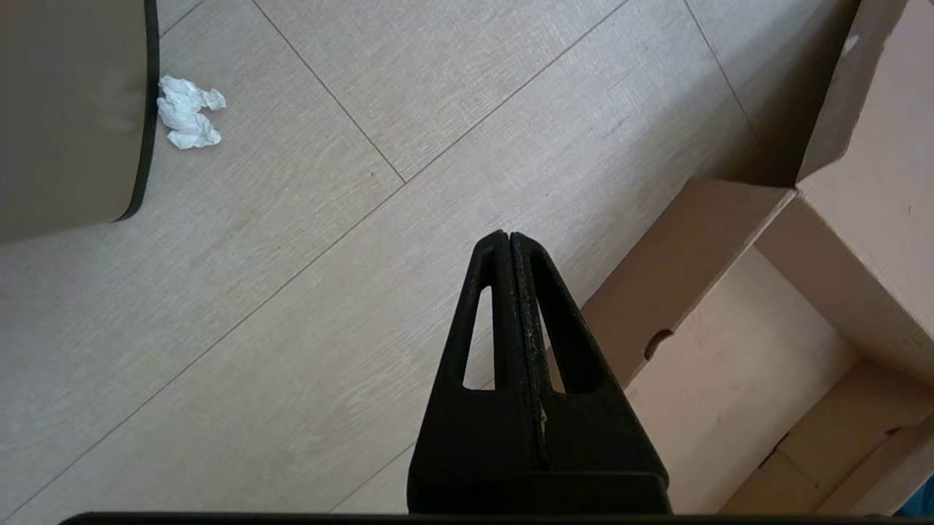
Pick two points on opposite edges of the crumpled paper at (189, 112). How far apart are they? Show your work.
Physical size ≈ 5.6 cm
Edge pixels: (185, 149), (193, 83)
Size in pixels = sqrt((193 - 185)^2 + (149 - 83)^2) = 66 px
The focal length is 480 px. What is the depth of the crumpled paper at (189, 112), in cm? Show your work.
Depth = focal length * physical size / size in pixels = 480 * 5.6 / 66 = 40.7 cm
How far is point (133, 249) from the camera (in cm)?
42.7
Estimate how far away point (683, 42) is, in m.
0.459
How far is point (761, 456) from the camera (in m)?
0.576
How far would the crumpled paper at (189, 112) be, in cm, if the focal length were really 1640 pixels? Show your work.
Depth = focal length * physical size / size in pixels = 1640 * 5.6 / 66 = 139.2 cm
